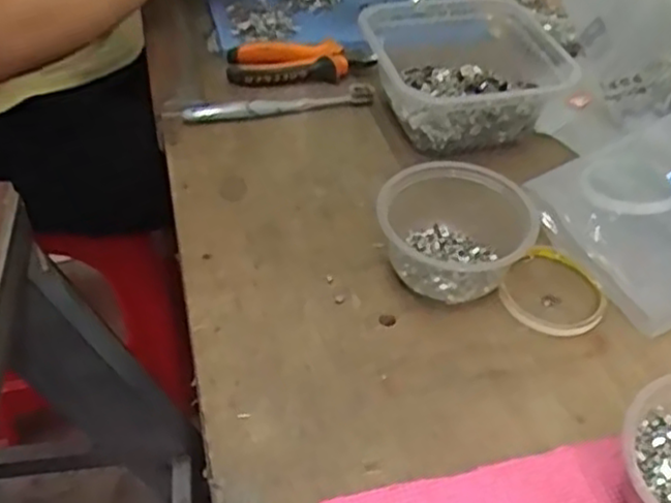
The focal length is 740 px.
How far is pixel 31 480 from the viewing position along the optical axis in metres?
1.181

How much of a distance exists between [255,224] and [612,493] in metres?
0.334

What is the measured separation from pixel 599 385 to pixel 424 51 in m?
0.399

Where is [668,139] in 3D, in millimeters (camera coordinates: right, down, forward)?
(291, -98, 630)

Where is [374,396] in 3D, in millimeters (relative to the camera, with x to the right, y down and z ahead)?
(26, 96, 483)

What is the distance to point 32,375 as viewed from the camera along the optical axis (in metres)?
0.798

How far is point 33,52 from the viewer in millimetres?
755

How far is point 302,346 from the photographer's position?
1.679 feet

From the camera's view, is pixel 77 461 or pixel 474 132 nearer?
pixel 474 132

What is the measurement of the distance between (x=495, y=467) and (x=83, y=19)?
625 mm

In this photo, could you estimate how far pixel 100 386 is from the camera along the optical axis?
856 millimetres

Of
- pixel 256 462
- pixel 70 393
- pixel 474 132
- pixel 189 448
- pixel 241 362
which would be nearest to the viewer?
pixel 256 462

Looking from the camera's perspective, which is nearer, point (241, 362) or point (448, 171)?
point (241, 362)

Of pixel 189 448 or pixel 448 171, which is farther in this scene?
pixel 189 448

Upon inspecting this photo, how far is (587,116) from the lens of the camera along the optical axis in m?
0.735

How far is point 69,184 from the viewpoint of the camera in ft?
3.014

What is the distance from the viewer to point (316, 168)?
0.647 meters

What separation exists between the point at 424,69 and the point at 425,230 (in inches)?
8.24

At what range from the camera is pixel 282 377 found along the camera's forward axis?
495 mm

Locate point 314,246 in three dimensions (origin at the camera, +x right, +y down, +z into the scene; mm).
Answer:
(-16, -4, 583)

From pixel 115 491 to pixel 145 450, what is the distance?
20.4cm

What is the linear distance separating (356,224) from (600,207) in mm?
198

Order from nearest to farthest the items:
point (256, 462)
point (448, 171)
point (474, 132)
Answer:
1. point (256, 462)
2. point (448, 171)
3. point (474, 132)
